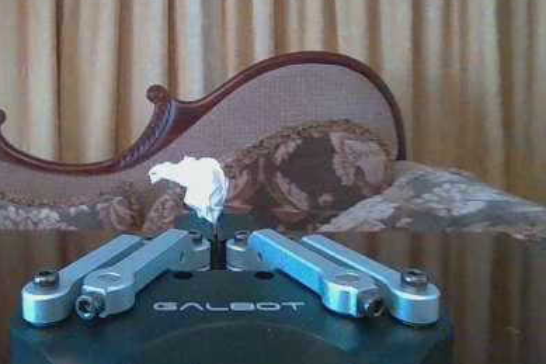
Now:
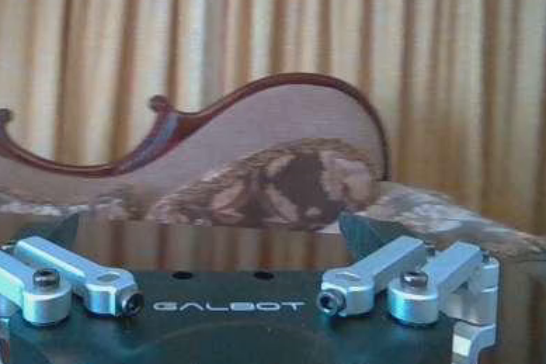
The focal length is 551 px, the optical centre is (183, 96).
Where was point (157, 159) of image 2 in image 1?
[159, 152]
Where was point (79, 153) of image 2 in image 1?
[80, 151]
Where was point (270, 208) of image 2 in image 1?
[279, 197]
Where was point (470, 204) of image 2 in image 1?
[494, 181]
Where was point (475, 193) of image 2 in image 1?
[498, 168]
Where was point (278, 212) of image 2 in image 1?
[288, 201]
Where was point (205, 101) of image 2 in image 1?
[207, 88]
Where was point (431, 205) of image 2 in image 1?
[452, 185]
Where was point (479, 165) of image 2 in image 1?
[500, 137]
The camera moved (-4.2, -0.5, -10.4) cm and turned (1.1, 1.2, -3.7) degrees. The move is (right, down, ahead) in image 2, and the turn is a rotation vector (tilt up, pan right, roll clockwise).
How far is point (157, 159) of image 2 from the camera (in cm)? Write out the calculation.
In image 1: (159, 152)
Lens distortion: small
Without the rotation = (159, 152) rotated by (-1.1, -1.2, 3.7) degrees = (143, 161)
Parallax in x = 143 - 157 = -14 px
Pixels from centre = 143 - 183 = -40 px
Depth = (focal length · move right - pixels from centre · move ahead) / parallax = (551 · (-4.2) - (-40) · (-10.4)) / (-14) = (-2314.2 - 416) / (-14) = -2730.2 / (-14) = 195.0 cm
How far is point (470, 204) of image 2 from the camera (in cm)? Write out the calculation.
In image 1: (494, 181)
Lens distortion: small
Without the rotation = (494, 181) rotated by (-1.1, -1.2, 3.7) degrees = (474, 210)
Parallax in y = 210 - 204 = 6 px, too small to triangulate
Depth ≈ 234.6 cm
